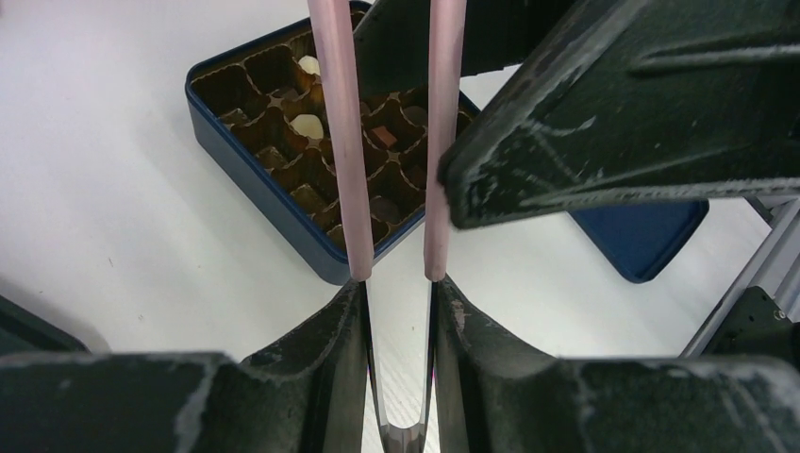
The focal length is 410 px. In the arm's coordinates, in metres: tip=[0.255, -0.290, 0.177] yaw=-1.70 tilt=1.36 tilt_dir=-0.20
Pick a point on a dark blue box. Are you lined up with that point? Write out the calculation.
Dark blue box: at (255, 175)
Where the gripper would land if lowered vertically: (401, 279)
Gap right in the picture ≈ -0.069 m
Gap up in the picture ≈ 0.103 m
Picture right, in the arm's axes = (cos(yaw), sin(yaw)) = (cos(-1.70), sin(-1.70)) = (-0.129, -0.992)
Picture up, in the arm's axes = (-sin(yaw), cos(yaw)) = (0.992, -0.129)
Move = gap right * picture right + gap up * picture up = -0.069 * (-0.129, -0.992) + 0.103 * (0.992, -0.129) = (0.111, 0.055) m
Goal = tip + move = (0.255, -0.290) + (0.111, 0.055) = (0.366, -0.235) m
Length of the move = sqrt(0.111^2 + 0.055^2) = 0.124 m
Lined up (within 0.02 m)? 0.124 >= 0.02, so no
